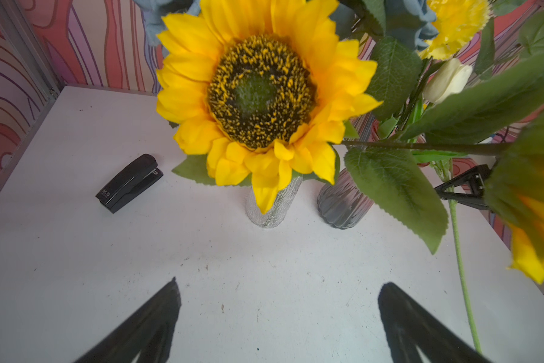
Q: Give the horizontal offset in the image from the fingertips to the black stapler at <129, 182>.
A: 24.7 cm left
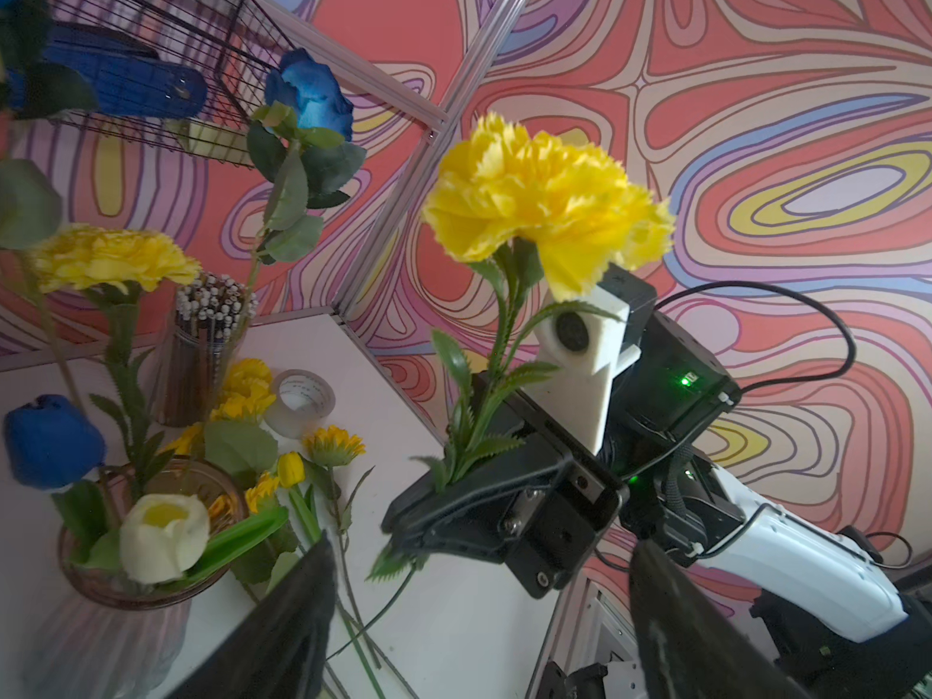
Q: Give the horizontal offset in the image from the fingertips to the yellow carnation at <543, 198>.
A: 1.6 cm right
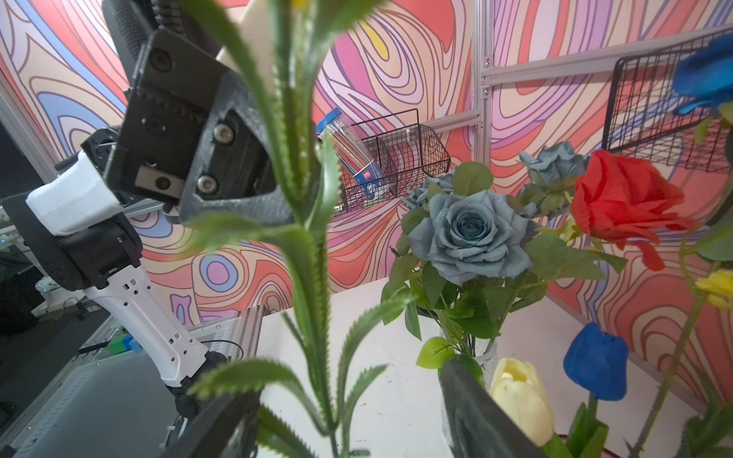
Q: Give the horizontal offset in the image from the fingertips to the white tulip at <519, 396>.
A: 9.6 cm right
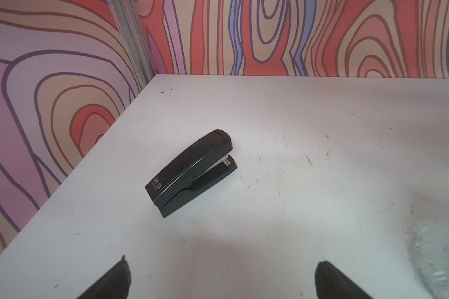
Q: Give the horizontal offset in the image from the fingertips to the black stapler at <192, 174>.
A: 2.9 cm left
